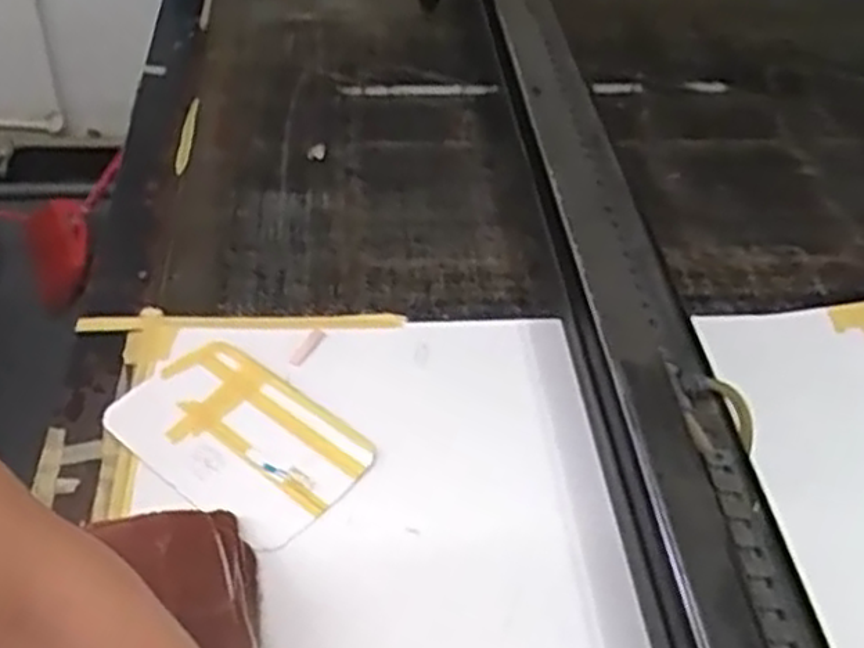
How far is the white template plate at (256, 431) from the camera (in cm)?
75.0
